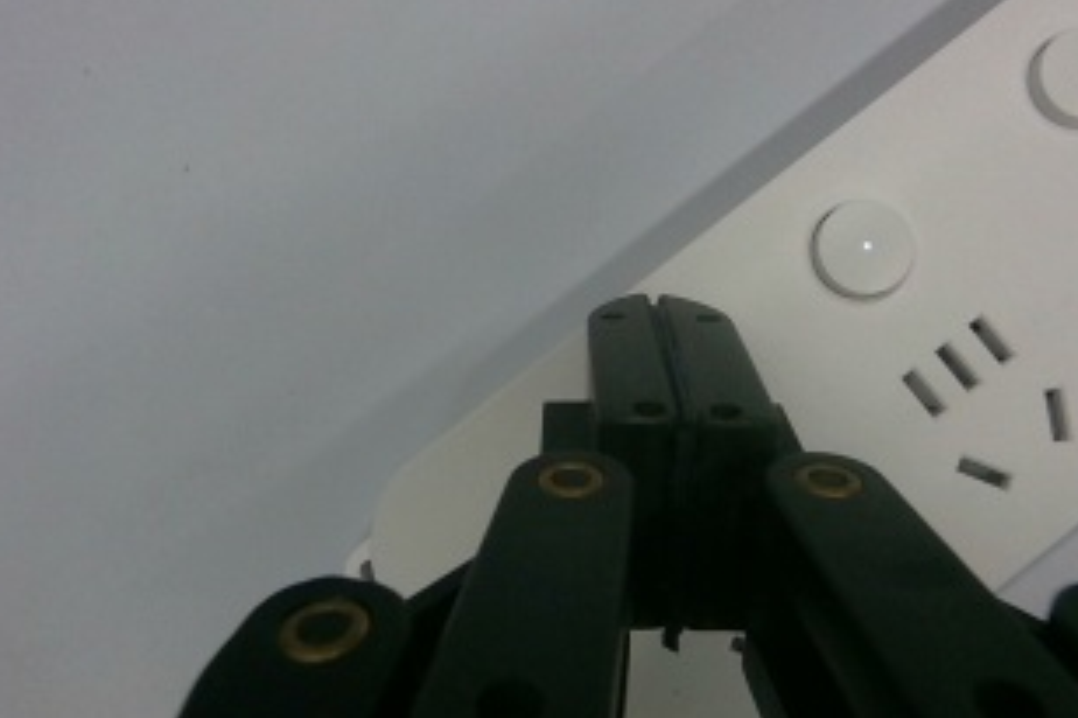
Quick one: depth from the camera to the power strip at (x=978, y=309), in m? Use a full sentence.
From the viewpoint of this photo, the power strip at (x=978, y=309) is 0.11 metres away.
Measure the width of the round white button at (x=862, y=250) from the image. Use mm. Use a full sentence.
The true width of the round white button at (x=862, y=250) is 14 millimetres.
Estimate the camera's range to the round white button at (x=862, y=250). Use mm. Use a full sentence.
Measured from the camera, the round white button at (x=862, y=250) is 111 millimetres away.
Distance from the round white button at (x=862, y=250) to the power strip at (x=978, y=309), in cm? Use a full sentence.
The actual distance between the power strip at (x=978, y=309) and the round white button at (x=862, y=250) is close to 2 centimetres.
